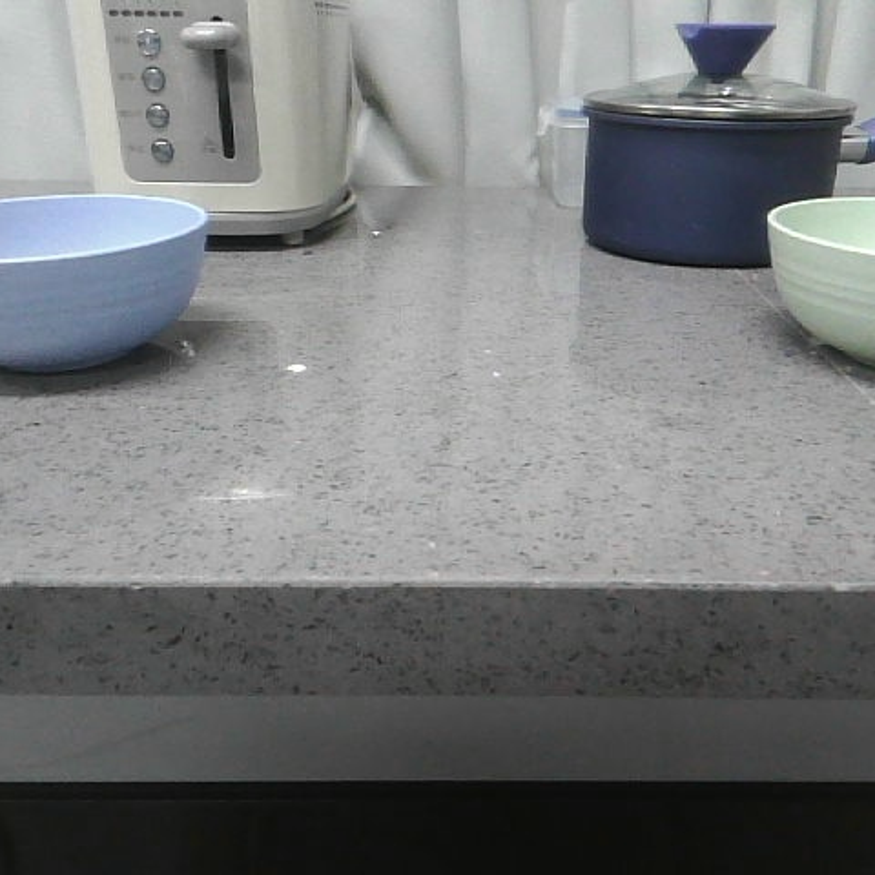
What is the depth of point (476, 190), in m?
0.833
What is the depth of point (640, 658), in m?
0.253
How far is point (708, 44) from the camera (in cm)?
55.3
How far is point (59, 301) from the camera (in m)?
0.341
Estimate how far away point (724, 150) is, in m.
0.519
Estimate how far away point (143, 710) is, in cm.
28.4
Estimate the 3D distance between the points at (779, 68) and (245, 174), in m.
0.519
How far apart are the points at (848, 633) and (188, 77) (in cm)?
48.2
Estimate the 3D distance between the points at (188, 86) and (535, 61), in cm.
40.0
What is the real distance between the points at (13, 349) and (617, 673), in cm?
26.1
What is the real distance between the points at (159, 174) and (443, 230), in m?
0.373
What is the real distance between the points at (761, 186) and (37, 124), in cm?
64.4
